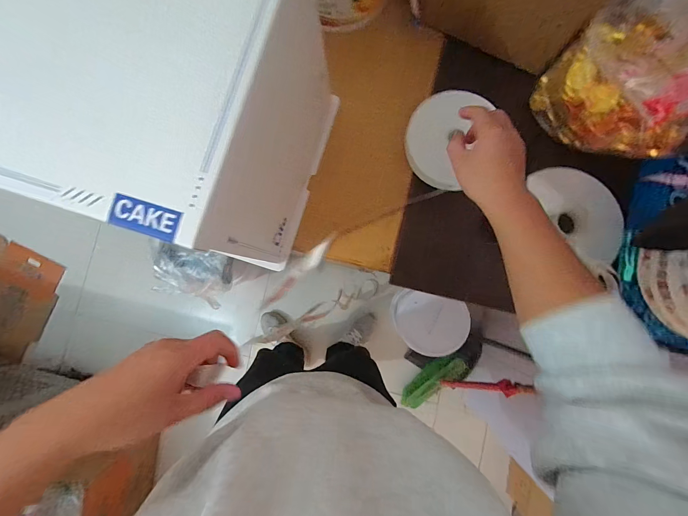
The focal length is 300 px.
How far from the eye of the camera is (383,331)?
4.184ft

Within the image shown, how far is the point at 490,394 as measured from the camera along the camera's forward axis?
3.896 ft

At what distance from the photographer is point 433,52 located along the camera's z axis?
47.0 centimetres

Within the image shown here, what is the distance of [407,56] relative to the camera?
1.585 feet

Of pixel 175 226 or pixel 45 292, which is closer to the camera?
pixel 175 226

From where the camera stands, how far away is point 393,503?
8.40 inches

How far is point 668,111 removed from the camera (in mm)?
279

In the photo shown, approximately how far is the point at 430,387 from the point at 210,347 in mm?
1114

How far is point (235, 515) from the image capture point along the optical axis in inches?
7.75

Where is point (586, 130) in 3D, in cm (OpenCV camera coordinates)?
(31.6, -16.7, 39.3)

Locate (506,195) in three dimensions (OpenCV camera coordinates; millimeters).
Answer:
(170, -65, 315)

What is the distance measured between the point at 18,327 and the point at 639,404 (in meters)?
1.937

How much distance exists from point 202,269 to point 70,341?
985 mm

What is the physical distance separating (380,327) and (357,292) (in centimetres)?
17.6

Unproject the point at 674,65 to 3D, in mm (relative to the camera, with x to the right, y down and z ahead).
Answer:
(317, -185, 289)

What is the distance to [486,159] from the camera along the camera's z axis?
12.66 inches

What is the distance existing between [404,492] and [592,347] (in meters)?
0.183

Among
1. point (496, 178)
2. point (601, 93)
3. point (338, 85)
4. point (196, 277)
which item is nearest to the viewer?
point (496, 178)

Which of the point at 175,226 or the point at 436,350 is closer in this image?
the point at 175,226

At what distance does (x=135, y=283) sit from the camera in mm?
1423

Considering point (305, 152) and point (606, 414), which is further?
point (305, 152)

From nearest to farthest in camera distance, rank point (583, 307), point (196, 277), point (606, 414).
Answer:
point (606, 414) → point (583, 307) → point (196, 277)

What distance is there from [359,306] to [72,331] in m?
1.281
